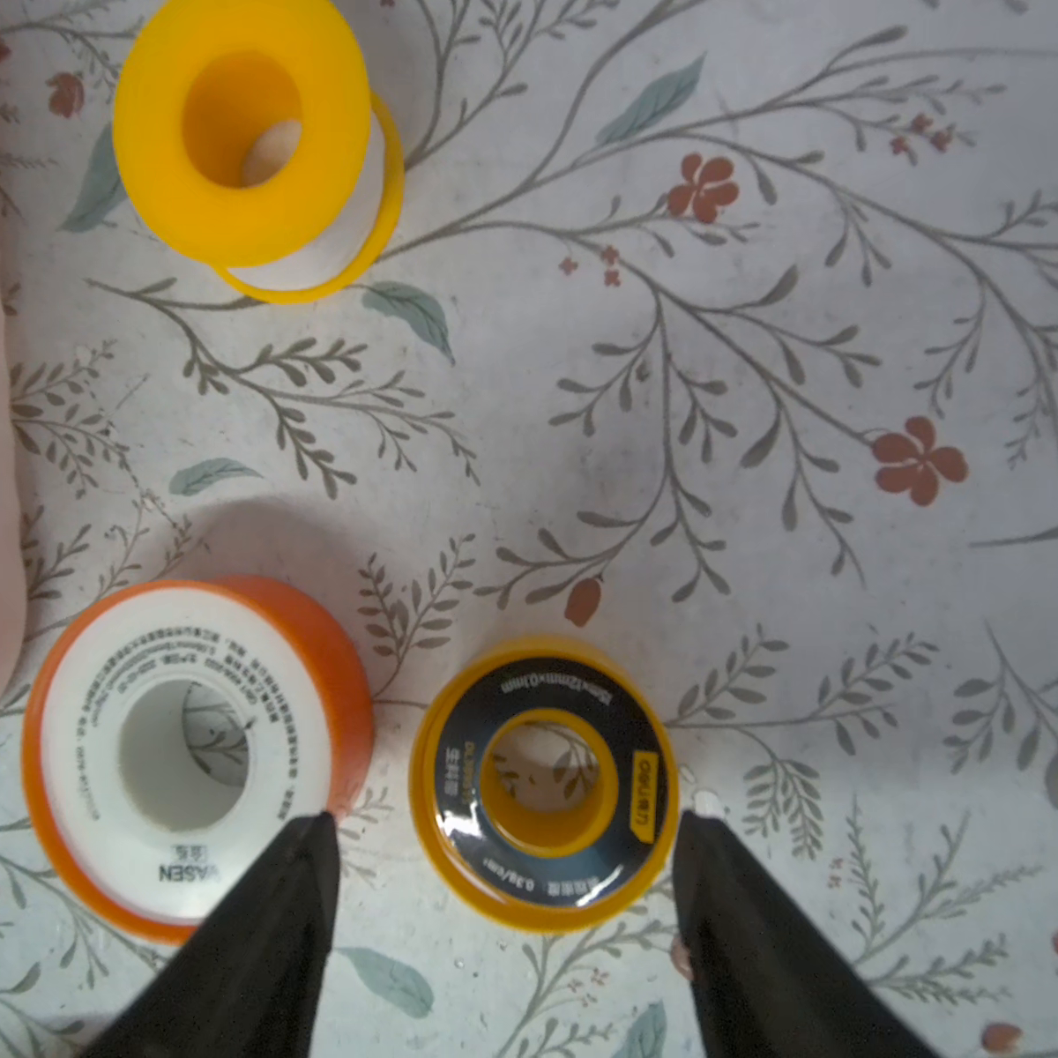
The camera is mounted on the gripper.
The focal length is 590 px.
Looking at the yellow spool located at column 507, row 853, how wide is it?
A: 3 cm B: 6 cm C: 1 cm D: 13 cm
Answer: B
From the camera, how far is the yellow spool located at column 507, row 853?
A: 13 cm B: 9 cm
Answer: A
